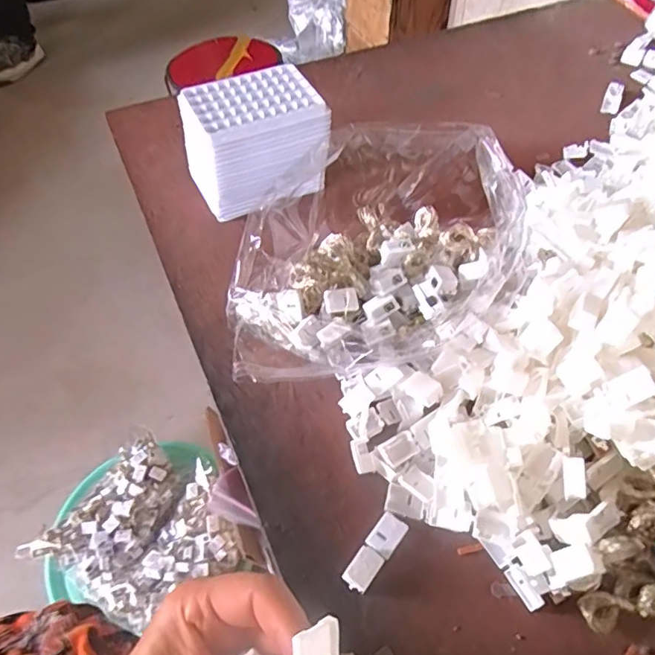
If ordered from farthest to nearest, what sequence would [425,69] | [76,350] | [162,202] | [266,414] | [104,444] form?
[76,350], [104,444], [425,69], [162,202], [266,414]

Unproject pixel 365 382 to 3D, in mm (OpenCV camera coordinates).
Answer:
(30, 44, 417)

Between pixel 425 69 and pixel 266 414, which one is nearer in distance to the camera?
pixel 266 414

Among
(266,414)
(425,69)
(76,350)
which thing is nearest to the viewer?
(266,414)

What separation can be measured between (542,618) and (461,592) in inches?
2.02

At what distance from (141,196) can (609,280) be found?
46.7cm

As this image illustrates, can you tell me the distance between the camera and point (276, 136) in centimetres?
50.4

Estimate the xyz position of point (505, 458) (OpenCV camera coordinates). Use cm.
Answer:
(11.8, 8.7, 34.3)

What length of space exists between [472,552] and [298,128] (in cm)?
40.3

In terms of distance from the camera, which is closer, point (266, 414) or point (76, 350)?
point (266, 414)

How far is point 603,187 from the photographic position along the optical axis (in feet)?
1.63

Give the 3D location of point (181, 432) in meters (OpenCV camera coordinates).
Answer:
(-0.342, 0.244, 1.194)

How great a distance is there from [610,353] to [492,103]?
465 mm

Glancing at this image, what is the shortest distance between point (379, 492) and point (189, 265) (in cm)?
29.0

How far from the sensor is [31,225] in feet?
4.85

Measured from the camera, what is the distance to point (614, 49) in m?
0.76

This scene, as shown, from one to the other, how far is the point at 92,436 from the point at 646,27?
4.321 ft

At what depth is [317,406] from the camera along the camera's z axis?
423 mm

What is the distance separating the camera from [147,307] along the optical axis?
1395 mm

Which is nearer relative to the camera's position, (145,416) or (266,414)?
(266,414)

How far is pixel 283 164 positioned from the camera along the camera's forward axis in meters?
0.53

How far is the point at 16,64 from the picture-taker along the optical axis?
211.2cm

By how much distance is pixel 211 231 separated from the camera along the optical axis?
546mm
